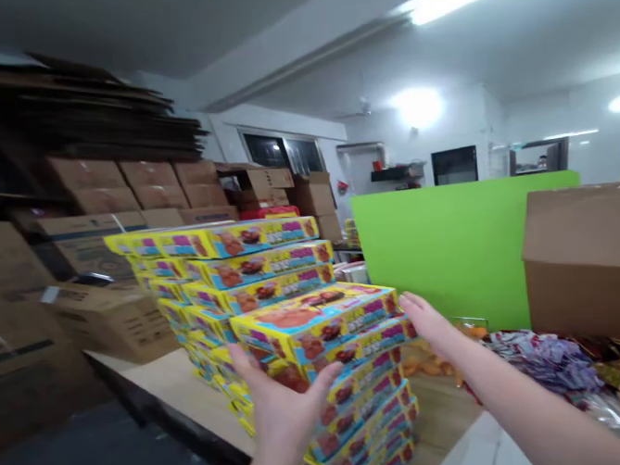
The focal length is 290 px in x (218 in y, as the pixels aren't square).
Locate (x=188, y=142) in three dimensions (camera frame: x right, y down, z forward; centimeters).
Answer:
(-83.3, -85.5, 273.6)

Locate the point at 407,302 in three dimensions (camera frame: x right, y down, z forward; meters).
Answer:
(0.131, 0.127, 0.371)

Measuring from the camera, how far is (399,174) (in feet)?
13.81

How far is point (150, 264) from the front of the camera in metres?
0.63

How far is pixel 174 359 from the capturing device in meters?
1.11

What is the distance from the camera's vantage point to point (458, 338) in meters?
0.27

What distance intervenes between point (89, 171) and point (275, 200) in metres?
1.17

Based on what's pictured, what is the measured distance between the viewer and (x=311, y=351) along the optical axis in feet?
1.06

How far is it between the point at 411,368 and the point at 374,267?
16.75 inches

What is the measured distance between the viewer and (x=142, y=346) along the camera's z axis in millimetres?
1126

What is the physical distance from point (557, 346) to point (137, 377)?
1266mm

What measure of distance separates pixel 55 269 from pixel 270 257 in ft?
7.80

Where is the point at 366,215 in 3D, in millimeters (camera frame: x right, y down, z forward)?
(168, -65, 869)

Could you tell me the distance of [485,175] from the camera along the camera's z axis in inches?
148.21

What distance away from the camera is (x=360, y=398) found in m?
0.36

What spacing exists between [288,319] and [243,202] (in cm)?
259.2

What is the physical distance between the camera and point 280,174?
282.7 centimetres
